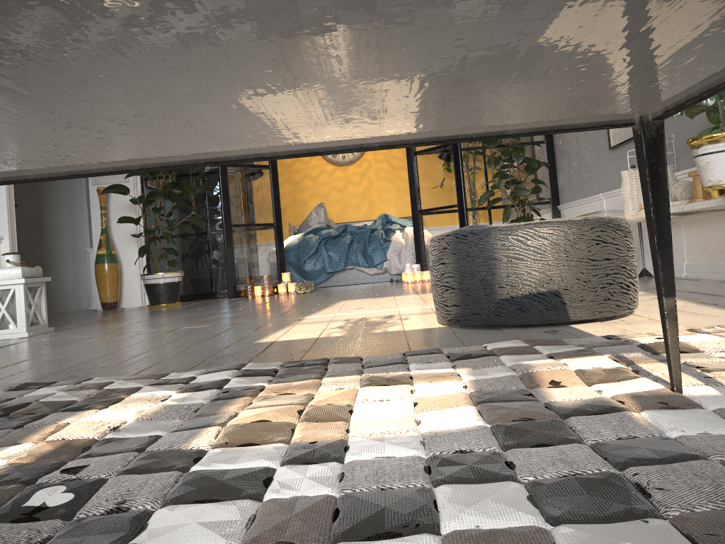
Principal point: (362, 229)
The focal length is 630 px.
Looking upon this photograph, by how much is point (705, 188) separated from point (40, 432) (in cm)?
265

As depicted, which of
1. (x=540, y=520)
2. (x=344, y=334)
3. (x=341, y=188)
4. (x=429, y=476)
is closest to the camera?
(x=540, y=520)

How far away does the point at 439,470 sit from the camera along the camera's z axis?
2.41 ft

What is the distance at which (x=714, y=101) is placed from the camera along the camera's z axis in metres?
2.54

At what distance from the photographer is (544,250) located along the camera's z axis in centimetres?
197

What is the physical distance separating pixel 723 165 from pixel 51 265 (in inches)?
235

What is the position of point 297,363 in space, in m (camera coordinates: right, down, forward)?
(-0.17, 0.34, 1.60)

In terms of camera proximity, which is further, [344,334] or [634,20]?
[344,334]

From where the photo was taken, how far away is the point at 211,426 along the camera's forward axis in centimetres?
103

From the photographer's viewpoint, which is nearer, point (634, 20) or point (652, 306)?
point (634, 20)

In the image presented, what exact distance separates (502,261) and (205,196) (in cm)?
452

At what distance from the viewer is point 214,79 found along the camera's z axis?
1.96 feet

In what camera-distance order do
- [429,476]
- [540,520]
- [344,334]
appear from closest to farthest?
[540,520]
[429,476]
[344,334]

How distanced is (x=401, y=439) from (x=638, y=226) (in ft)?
11.2

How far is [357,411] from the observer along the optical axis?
1.06 m

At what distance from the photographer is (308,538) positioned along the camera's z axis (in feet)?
1.93

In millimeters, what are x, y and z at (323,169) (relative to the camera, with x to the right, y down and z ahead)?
(-537, -827, 8710)

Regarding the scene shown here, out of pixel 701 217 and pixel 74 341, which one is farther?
pixel 701 217

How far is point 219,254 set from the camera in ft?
19.8

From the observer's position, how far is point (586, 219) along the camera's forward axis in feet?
6.58

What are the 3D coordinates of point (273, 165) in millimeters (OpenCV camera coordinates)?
(-853, -612, 6014)

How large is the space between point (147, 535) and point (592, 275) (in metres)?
1.65

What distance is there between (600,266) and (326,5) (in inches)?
68.9
